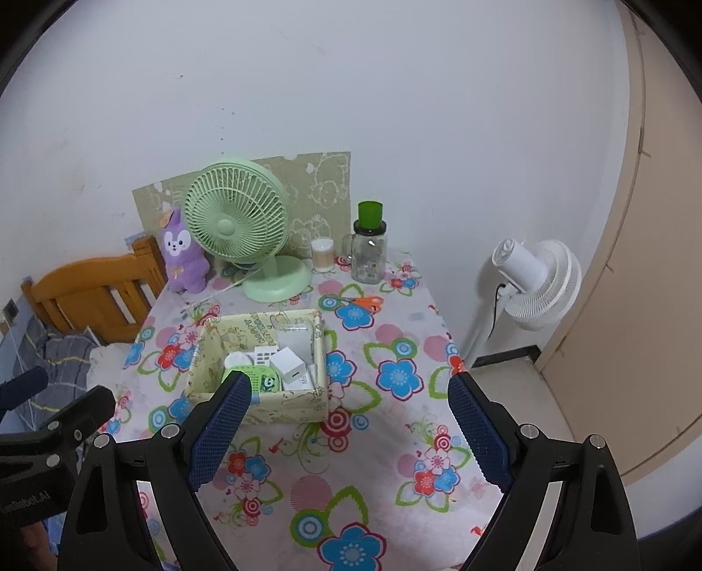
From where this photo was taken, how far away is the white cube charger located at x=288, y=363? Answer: ~39.4 cm.
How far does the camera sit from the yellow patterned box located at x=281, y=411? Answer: ~33.9 cm.
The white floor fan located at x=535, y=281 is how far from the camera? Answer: ~62.9 cm.
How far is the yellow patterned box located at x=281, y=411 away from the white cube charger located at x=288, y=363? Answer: ~7.9 cm.
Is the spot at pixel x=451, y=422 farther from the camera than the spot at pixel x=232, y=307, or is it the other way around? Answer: The spot at pixel x=232, y=307.
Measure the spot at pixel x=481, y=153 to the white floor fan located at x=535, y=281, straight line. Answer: ~38.5 cm.
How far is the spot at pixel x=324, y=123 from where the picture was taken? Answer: ~51.7 cm.
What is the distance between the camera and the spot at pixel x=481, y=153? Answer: ~58.6 cm.
